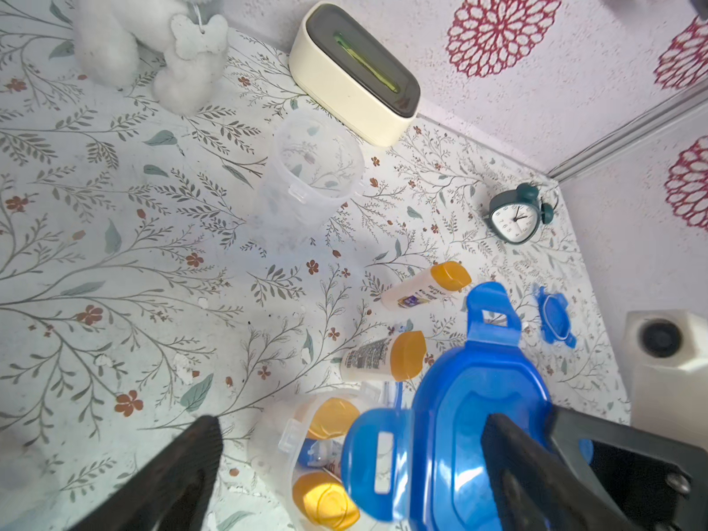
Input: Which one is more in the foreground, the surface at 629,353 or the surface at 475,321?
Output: surface at 475,321
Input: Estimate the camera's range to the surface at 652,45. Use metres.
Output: 0.507
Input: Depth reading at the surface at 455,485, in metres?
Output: 0.131
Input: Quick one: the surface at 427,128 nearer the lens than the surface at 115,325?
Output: no
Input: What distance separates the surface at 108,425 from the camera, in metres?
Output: 0.234
